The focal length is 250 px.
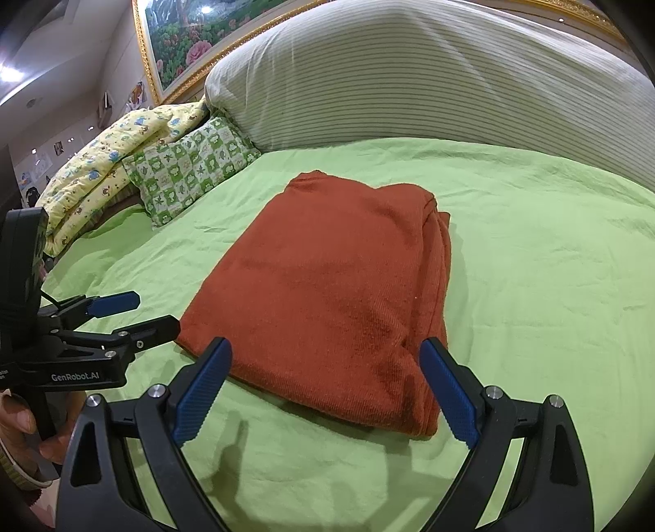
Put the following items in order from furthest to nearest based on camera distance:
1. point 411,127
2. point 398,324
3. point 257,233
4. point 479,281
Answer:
point 411,127, point 257,233, point 479,281, point 398,324

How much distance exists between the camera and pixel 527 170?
287mm

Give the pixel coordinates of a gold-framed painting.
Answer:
(184,37)

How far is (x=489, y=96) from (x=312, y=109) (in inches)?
14.07

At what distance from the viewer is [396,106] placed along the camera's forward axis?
0.377 metres

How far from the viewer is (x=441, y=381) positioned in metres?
0.087

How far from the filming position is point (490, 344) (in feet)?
0.516

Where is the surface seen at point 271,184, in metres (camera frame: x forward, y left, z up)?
(0.460, 0.103, 0.175)

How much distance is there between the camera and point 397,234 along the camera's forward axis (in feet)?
0.710

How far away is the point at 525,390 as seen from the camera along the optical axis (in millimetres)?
121

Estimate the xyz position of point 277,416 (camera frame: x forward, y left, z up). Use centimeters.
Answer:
(15.1, 3.2, -9.6)

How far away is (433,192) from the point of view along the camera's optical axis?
314 millimetres

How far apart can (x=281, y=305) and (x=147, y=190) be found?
21.48 inches

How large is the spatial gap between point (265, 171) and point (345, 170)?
0.188 meters

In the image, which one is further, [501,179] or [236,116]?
[236,116]

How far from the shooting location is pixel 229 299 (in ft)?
0.689

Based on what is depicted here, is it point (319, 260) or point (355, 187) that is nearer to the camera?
point (319, 260)

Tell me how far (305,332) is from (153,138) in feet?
2.191
